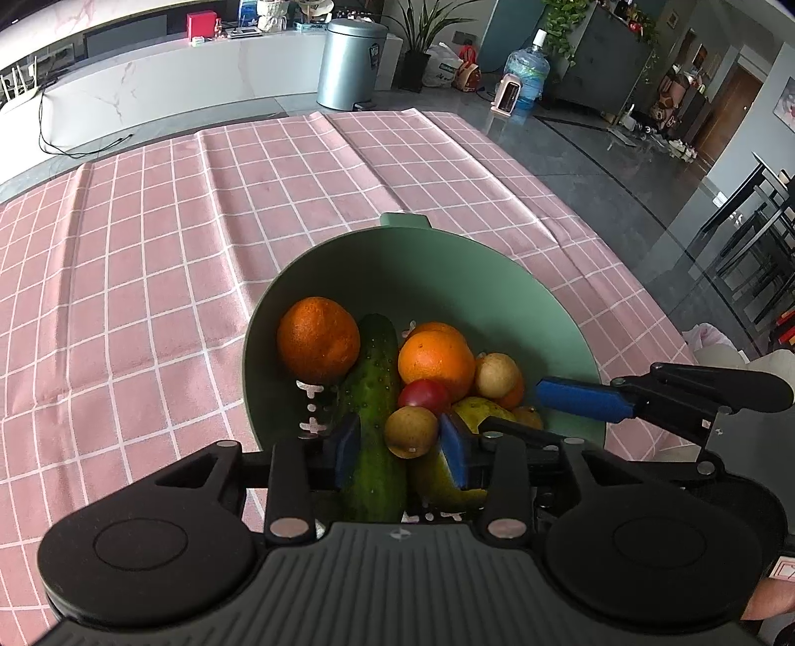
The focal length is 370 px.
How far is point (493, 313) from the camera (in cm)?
25.6
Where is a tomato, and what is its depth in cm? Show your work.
Location: (423, 395)
Edge pixels: (401, 390), (451, 400)
Apparent span = √((451 - 401)² + (400 - 390)²) = 51 px
True span ≈ 2.5 cm
Depth = focal length · true span / apparent span = 370 · 2.5 / 51 = 18.1 cm
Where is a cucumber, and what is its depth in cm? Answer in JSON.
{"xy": [374, 398], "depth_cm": 18.5}
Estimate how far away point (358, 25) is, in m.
1.09
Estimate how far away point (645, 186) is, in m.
1.91
